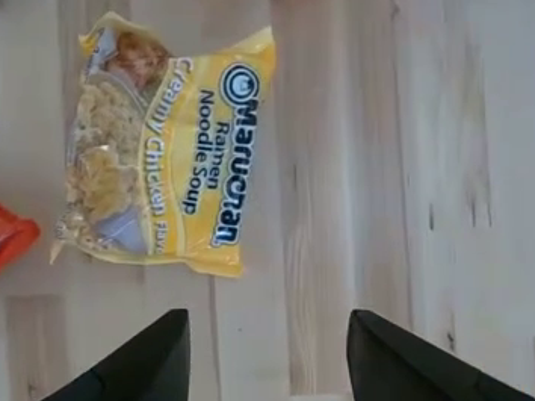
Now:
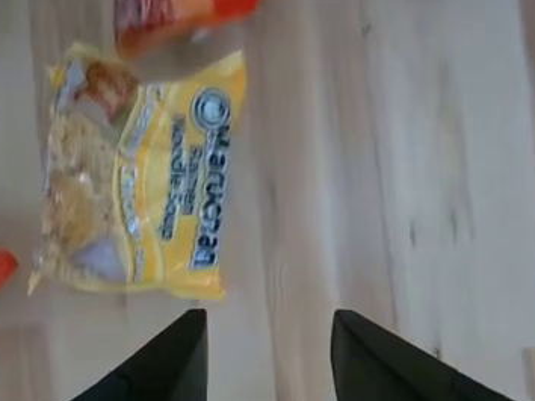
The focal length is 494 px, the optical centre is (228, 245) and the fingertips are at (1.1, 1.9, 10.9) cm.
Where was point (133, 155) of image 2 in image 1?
[161, 127]
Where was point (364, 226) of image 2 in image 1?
[384, 209]
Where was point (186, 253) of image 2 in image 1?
[209, 228]
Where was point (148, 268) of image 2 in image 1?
[170, 242]
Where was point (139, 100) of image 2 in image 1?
[169, 72]
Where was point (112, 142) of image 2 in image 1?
[140, 114]
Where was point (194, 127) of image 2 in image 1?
[222, 102]
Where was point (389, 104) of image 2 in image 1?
[414, 88]
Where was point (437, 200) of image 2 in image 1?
[457, 186]
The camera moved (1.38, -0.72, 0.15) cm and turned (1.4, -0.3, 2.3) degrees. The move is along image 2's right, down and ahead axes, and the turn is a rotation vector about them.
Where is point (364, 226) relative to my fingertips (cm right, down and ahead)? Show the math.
In image 1: (384, 209)
Lens distortion: small
Without the rotation = (384, 209) rotated by (-1.4, 0.3, -2.3) degrees = (385, 215)
Disparity in x = 385 - 364 = 21 px
Pixels from centre = 385 - 228 = 157 px
Depth = (focal length * move right - pixels from centre * move ahead) / disparity = (494 * 1.38 - 157 * 0.15) / 21 = (681.72 - 23.55) / 21 = 658.17 / 21 = 31.3 cm
Right of the camera = (x - centre x) * depth / focal length = (364 - 228) * 31.3 / 494 = 8.6 cm
Down from the camera = (y - centre y) * depth / focal length = (226 - 245) * 31.3 / 494 = -1.2 cm
From the fingertips = (right, down, depth) - fingertips = (8.6, -1.2, 31.3) - (1.1, 1.9, 10.9) = (7.5, -3.1, 20.4) cm
Would closing now pinch that exact spot? no
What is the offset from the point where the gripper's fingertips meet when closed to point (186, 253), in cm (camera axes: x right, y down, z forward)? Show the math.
In image 1: (209, 228)
Lens distortion: small
Without the rotation = (209, 228) rotated by (-1.4, 0.3, -2.3) degrees = (211, 241)
Disparity in x = 211 - 186 = 25 px
Pixels from centre = 211 - 228 = -17 px
Depth = (focal length * move right - pixels from centre * move ahead) / disparity = (494 * 1.38 - (-17) * 0.15) / 25 = (681.72 - (-2.55)) / 25 = 684.27 / 25 = 27.4 cm
Right of the camera = (x - centre x) * depth / focal length = (186 - 228) * 27.4 / 494 = -2.3 cm
Down from the camera = (y - centre y) * depth / focal length = (253 - 245) * 27.4 / 494 = 0.4 cm
From the fingertips = (right, down, depth) - fingertips = (-2.3, 0.4, 27.4) - (1.1, 1.9, 10.9) = (-3.4, -1.5, 16.5) cm
Would closing now pinch that exact spot? no
